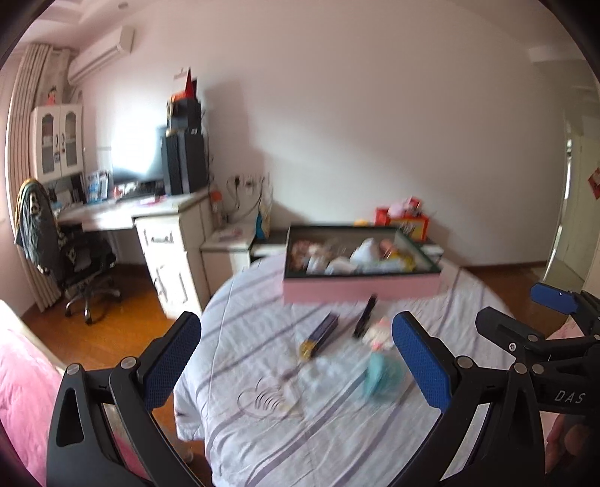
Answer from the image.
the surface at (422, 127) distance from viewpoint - 129.5cm.
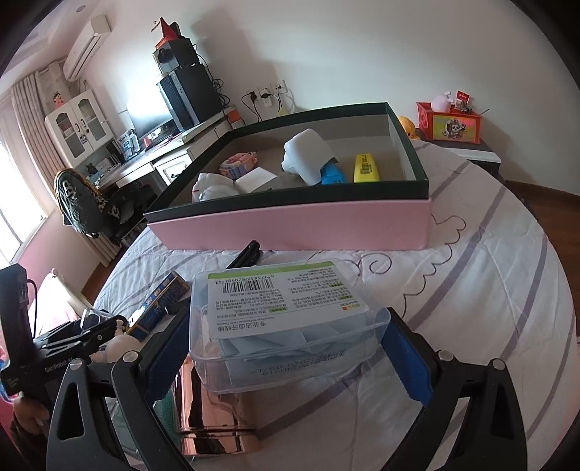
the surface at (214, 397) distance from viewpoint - 8.8cm.
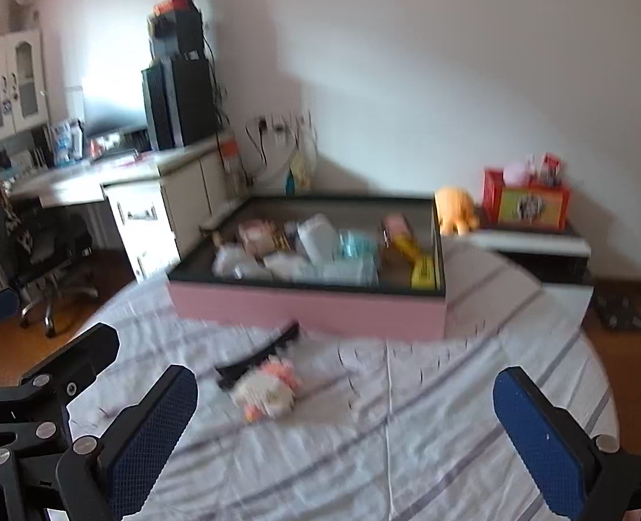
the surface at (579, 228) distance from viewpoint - 132.0cm.
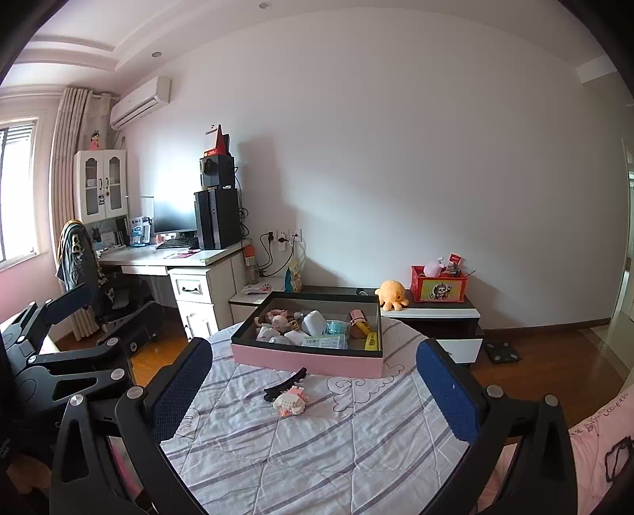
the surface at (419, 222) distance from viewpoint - 142.8cm.
